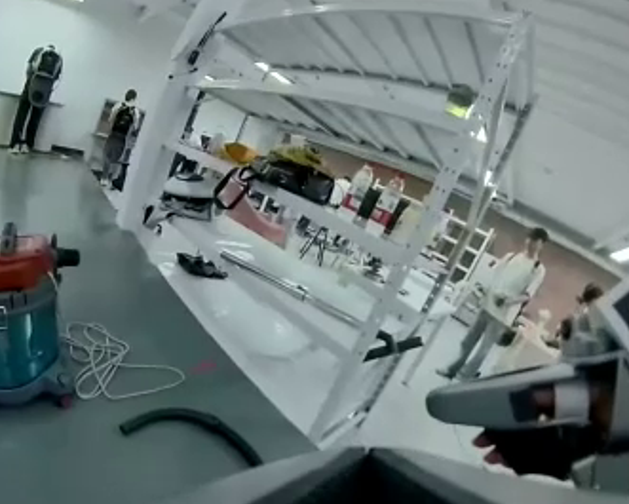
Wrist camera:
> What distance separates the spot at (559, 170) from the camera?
3208 mm
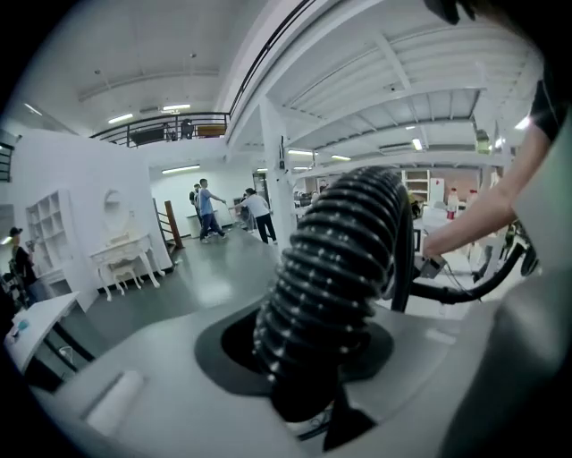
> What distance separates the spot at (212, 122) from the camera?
3198 mm
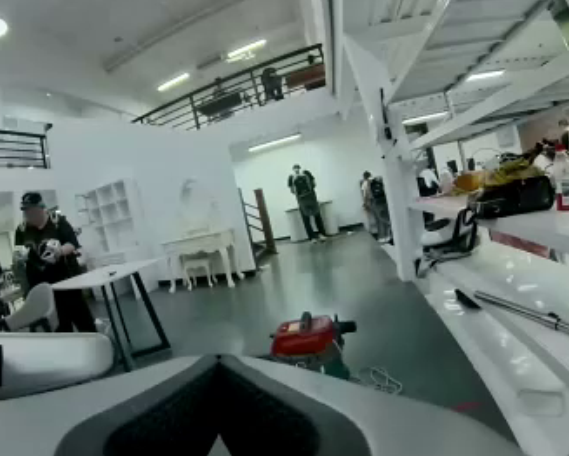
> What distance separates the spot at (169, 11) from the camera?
4814 mm
